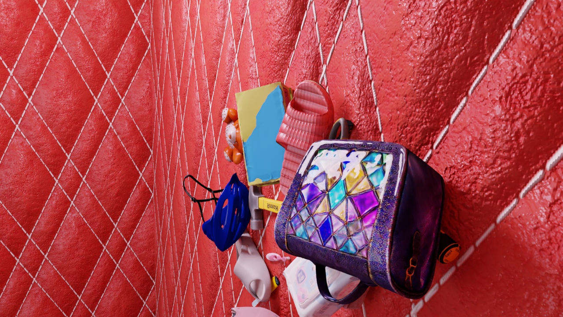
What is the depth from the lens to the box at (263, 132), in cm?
92.2
